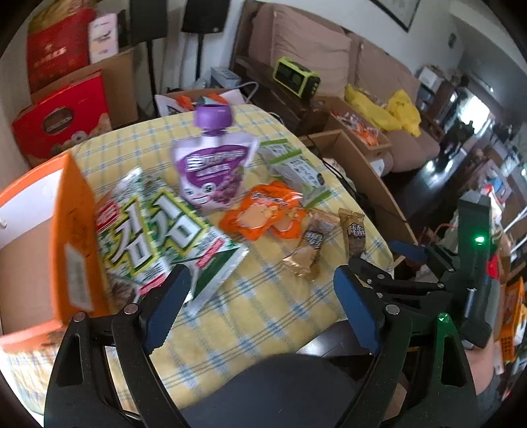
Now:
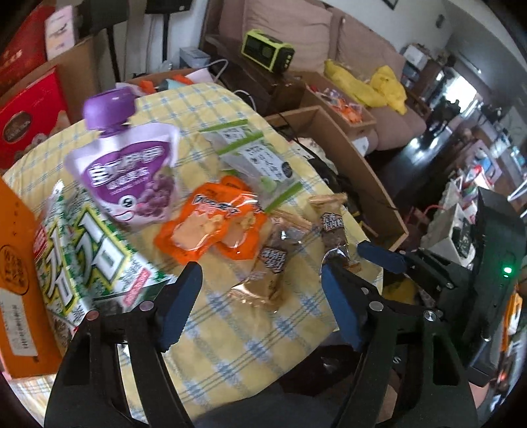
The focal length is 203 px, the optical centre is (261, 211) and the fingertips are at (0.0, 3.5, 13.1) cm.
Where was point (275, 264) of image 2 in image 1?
[315, 242]
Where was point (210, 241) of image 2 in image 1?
[269, 223]
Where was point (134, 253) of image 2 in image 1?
[210, 226]
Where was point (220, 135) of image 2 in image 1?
[269, 149]
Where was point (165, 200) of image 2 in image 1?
[233, 192]
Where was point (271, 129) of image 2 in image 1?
[305, 148]
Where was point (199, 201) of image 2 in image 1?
[257, 197]
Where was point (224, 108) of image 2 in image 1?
[267, 128]
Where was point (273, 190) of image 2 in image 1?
[311, 193]
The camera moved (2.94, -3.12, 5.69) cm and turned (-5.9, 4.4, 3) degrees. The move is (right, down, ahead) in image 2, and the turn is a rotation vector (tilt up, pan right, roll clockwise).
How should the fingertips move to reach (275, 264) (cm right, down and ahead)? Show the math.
Match in image 1: (315, 242)
Lens distortion: small
With the camera's turn undone = (315, 242) rotated by (5.9, -4.4, -3) degrees = (299, 218)
Disparity in y = 218 - 264 = -46 px
Pixels from centre = 218 - 211 = 7 px
Depth = (focal length * move down - pixels from centre * move ahead) / disparity = (203 * (-3.12) - 7 * 5.69) / (-46) = (-633.36 - 39.83) / (-46) = -673.19 / (-46) = 14.6 cm
Right of the camera = (x - centre x) * depth / focal length = (275 - 261) * 14.6 / 203 = 1.0 cm
Down from the camera = (y - centre y) * depth / focal length = (264 - 211) * 14.6 / 203 = 3.8 cm
From the fingertips = (right, down, depth) - fingertips = (1.0, 3.8, 14.6) - (0.0, 3.5, 13.1) = (1.0, 0.3, 1.5) cm
Would closing now pinch that exact spot? maybe
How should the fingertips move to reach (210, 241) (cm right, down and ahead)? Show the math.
Match in image 1: (269, 223)
Lens distortion: small
With the camera's turn undone = (269, 223) rotated by (5.9, -4.4, -3) degrees = (253, 202)
Disparity in x = 253 - 210 = 43 px
Pixels from centre = 253 - 261 = -8 px
Depth = (focal length * move right - pixels from centre * move ahead) / disparity = (203 * 2.94 - (-8) * 5.69) / 43 = (596.82 - (-45.52)) / 43 = 642.34 / 43 = 14.9 cm
Right of the camera = (x - centre x) * depth / focal length = (210 - 261) * 14.9 / 203 = -3.7 cm
Down from the camera = (y - centre y) * depth / focal length = (241 - 211) * 14.9 / 203 = 2.2 cm
From the fingertips = (right, down, depth) - fingertips = (-3.7, 2.2, 14.9) - (0.0, 3.5, 13.1) = (-3.7, -1.3, 1.8) cm
Would closing now pinch that exact spot? no
